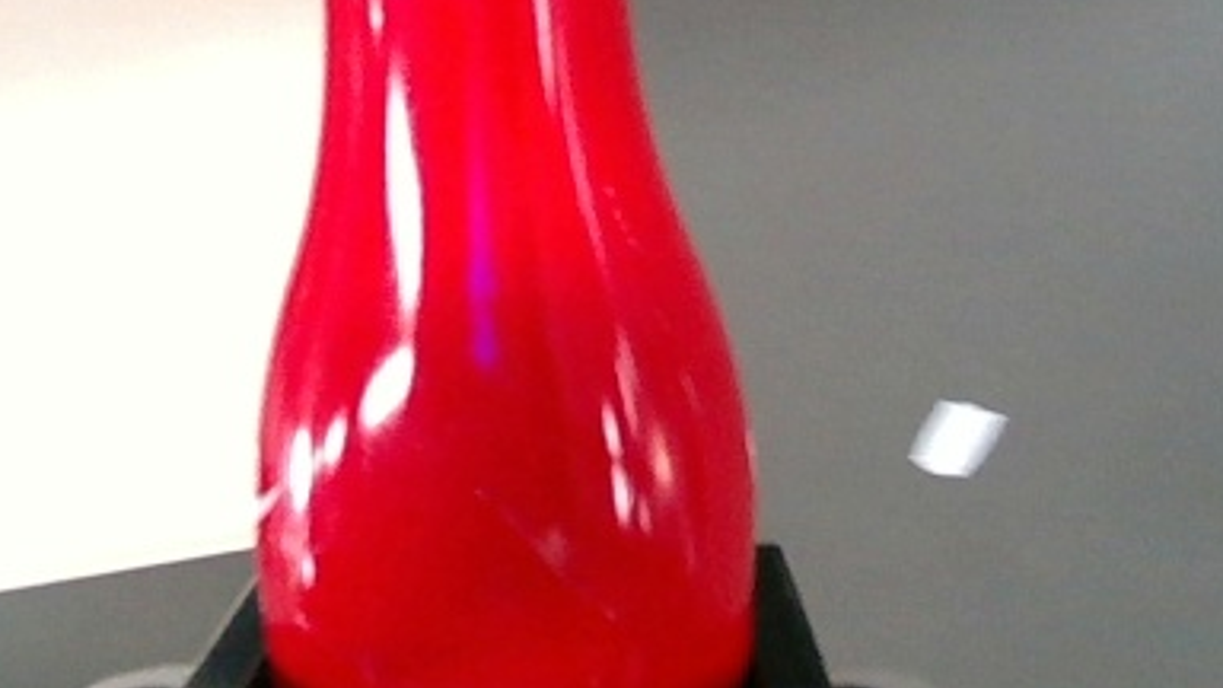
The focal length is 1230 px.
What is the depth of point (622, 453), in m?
0.10
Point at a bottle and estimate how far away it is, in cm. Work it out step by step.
Position in the image: (507, 460)
Edge pixels: (288, 293), (708, 293)
Apparent size = 708 - 288 = 420 px
Real size ≈ 3.8 cm
Depth = focal length · real size / apparent size = 1230 · 3.8 / 420 = 11.1 cm
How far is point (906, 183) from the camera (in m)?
0.45
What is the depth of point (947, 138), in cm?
44.9
